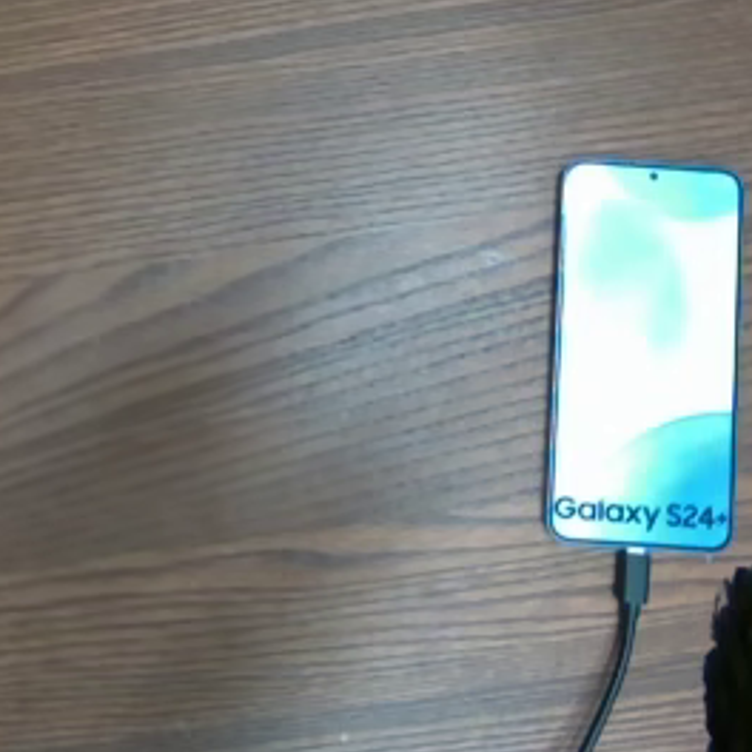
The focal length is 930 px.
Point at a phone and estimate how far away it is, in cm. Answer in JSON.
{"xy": [653, 217], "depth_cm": 38.6}
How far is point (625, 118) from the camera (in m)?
0.398
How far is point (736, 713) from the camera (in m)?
0.096
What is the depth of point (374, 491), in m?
0.385
